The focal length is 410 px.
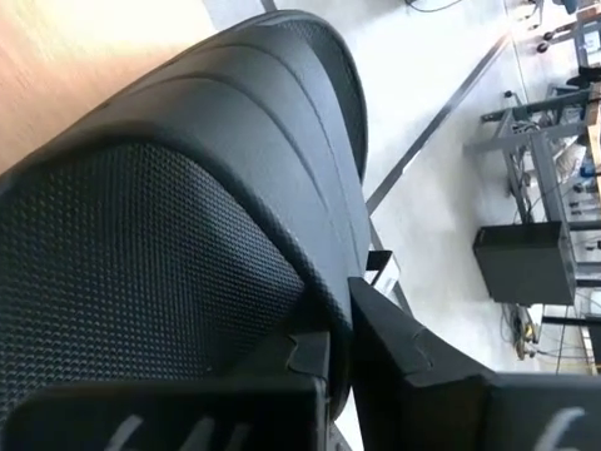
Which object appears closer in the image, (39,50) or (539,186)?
(39,50)

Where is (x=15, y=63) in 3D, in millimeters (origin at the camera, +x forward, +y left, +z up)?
(231, 163, 93)

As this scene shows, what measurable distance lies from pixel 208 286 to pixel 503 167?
148.23 inches

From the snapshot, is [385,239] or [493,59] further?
[493,59]

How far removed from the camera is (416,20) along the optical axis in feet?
8.429

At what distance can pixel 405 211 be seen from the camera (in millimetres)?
2286

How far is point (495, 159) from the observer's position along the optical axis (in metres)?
3.330

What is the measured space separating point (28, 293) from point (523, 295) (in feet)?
10.983

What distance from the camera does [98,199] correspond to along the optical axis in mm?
92

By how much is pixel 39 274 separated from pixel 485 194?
3.513m

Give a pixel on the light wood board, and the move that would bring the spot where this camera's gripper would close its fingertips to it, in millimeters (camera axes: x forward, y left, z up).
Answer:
(33,63), offset (129, 169, 115)

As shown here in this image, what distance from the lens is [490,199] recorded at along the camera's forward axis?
3276mm

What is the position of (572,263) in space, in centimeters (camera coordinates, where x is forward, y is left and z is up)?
(276.7, -188.0, -26.4)

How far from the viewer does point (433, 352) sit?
66 mm

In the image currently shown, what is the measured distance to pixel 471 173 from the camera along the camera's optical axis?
3104mm

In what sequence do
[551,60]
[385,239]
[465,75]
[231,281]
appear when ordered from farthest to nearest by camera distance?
[551,60] > [465,75] > [385,239] > [231,281]

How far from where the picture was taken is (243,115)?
3.89 inches

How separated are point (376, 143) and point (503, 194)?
183.6 centimetres
